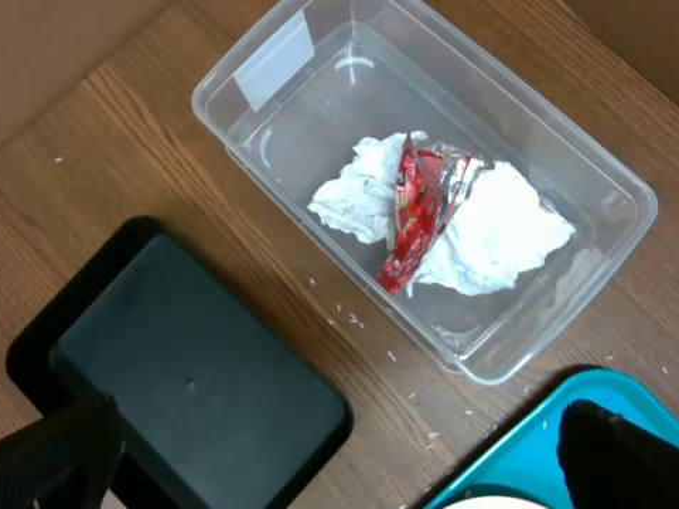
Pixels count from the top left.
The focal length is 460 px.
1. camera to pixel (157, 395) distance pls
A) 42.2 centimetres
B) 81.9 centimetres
A
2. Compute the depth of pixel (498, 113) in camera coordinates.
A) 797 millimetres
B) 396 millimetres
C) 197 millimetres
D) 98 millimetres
B
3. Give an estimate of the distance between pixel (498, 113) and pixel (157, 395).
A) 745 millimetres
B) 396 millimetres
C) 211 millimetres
B
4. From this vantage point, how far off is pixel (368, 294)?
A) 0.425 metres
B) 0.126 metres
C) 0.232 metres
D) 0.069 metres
A
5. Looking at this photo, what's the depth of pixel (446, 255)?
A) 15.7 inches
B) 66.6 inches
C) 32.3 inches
A
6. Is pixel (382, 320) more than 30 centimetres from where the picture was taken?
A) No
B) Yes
B
